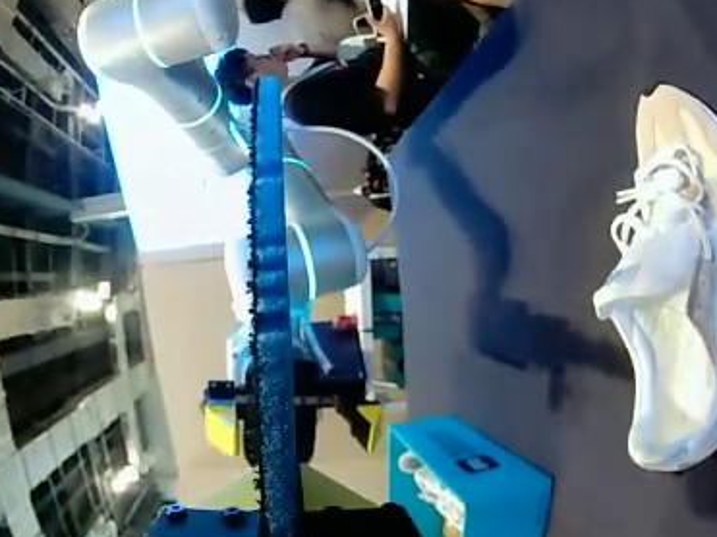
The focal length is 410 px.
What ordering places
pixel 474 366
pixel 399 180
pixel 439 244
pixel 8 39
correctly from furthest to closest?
pixel 8 39 → pixel 399 180 → pixel 439 244 → pixel 474 366

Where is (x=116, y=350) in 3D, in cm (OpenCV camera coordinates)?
(-417.9, 138.7, 612.1)

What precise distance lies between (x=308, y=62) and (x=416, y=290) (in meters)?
1.19

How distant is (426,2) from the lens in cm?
114.7

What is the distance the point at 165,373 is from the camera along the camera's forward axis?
2.35 meters

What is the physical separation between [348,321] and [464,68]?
1479 millimetres

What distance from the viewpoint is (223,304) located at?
2376 mm

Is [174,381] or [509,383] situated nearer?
[509,383]

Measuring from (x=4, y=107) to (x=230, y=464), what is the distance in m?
5.36

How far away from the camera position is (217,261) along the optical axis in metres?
2.34

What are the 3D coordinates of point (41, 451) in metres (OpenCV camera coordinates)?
(-4.179, 2.411, 3.843)

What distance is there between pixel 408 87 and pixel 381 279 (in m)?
0.94

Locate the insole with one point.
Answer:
(271, 323)

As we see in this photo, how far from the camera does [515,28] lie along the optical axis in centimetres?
47.6

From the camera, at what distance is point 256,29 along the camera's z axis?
2.03m

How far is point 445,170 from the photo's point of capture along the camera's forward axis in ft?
2.59

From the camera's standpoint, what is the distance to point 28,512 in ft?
10.62

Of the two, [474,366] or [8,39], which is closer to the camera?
[474,366]
